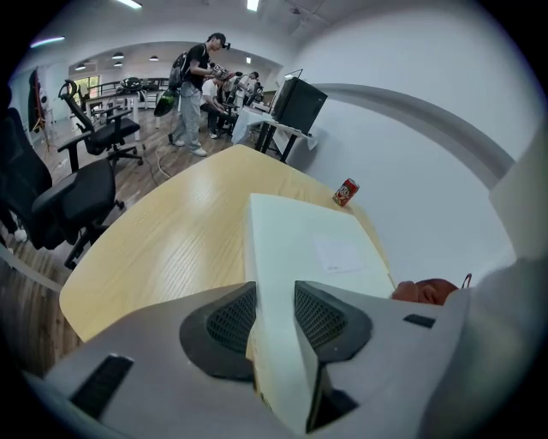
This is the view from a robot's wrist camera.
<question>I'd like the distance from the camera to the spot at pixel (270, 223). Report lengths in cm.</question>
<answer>~15.3 cm</answer>
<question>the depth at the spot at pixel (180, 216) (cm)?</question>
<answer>~17.5 cm</answer>
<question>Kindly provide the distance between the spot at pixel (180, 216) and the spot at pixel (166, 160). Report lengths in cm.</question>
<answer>~179.0 cm</answer>
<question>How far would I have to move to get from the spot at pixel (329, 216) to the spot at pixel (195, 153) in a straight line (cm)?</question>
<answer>~203.5 cm</answer>
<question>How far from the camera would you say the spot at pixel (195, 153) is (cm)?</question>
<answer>~155.6 cm</answer>
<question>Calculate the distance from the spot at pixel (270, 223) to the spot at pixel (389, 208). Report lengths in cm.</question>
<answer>~99.2 cm</answer>
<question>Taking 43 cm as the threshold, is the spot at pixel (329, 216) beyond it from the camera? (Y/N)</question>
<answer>N</answer>
